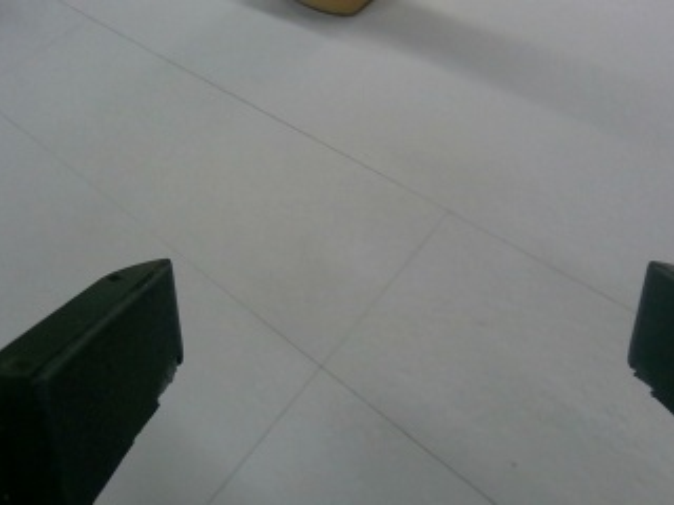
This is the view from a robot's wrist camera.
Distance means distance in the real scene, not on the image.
measured distance the point at x=306, y=430 to the point at x=232, y=139 ... 0.160 meters
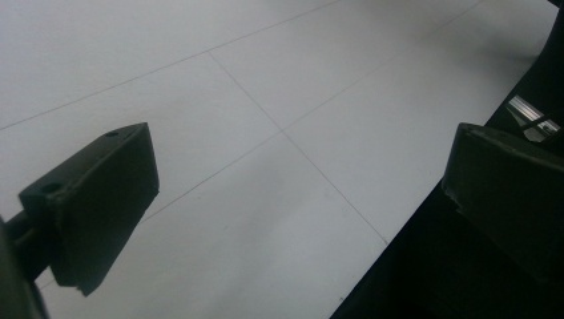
measured distance the point at x=447, y=249 to the point at x=450, y=45 ... 0.251 meters
